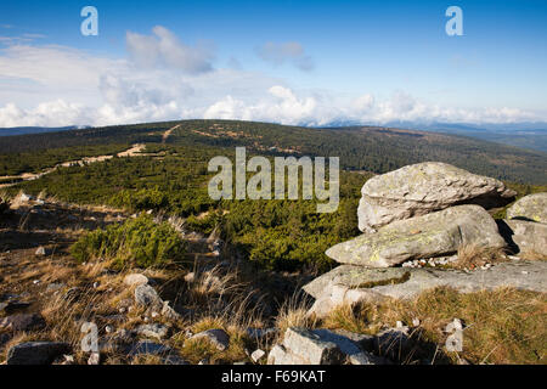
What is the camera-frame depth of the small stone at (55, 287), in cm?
431.6
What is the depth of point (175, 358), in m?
3.014
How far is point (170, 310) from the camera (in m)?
4.016
